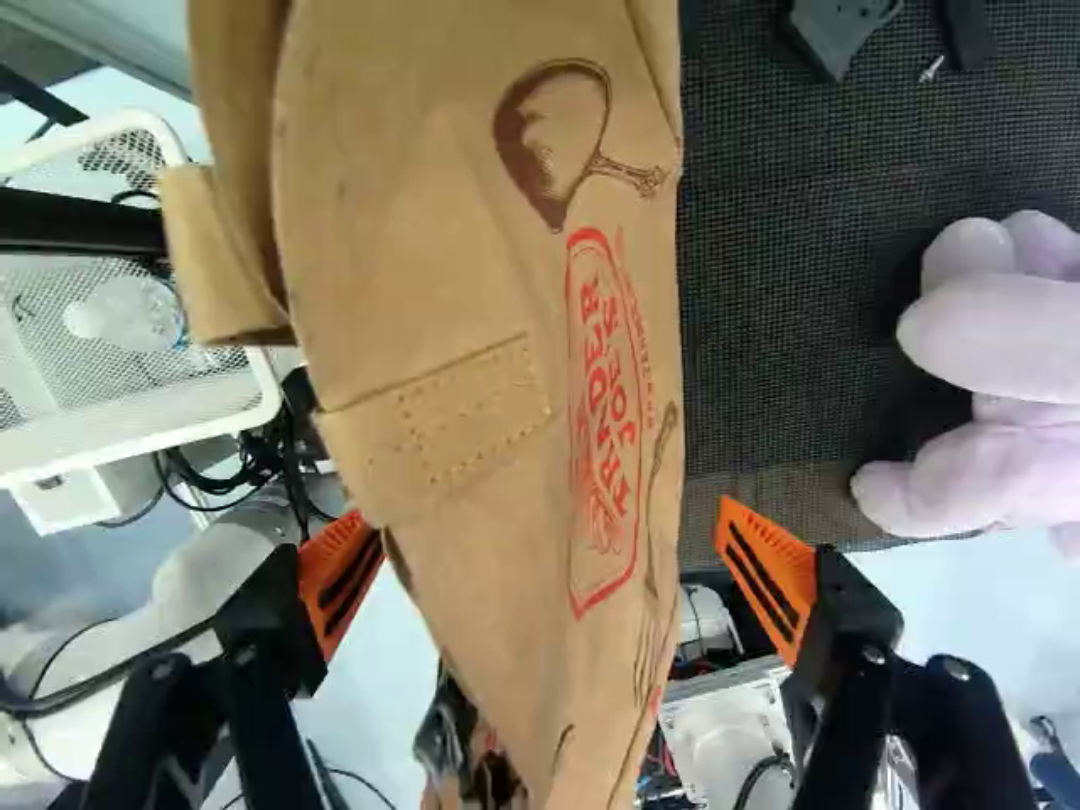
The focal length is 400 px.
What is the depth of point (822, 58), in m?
0.28
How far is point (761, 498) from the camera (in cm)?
42.2
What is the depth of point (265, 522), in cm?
48.9
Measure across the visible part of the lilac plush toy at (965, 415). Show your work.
Physical span ≈ 25.4 cm
Edges: (965, 220), (965, 530)
Apparent span = 530 - 220 = 310 px
